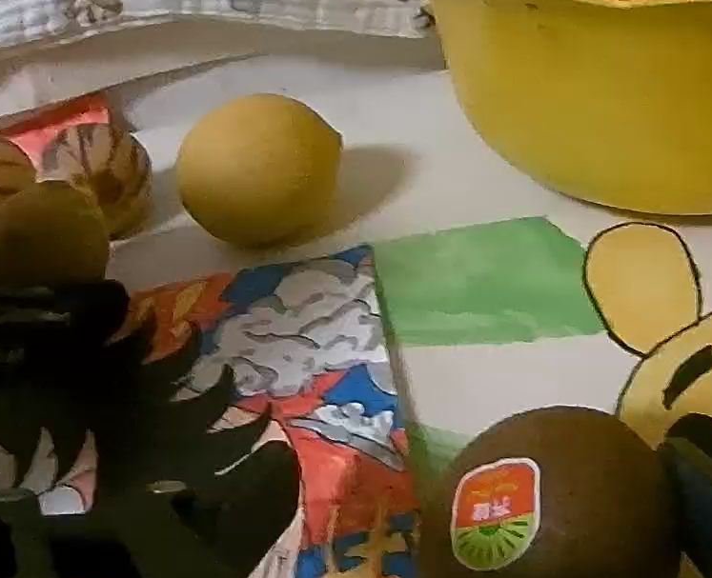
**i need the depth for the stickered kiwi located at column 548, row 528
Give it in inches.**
4.0 inches

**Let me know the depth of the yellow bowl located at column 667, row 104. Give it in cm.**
18.6 centimetres

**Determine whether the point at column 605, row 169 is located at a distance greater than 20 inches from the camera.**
no

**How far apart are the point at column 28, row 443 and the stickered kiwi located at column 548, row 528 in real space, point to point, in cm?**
17.6 centimetres

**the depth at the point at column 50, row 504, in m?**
0.192 metres

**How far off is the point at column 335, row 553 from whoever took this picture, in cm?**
16.4 centimetres

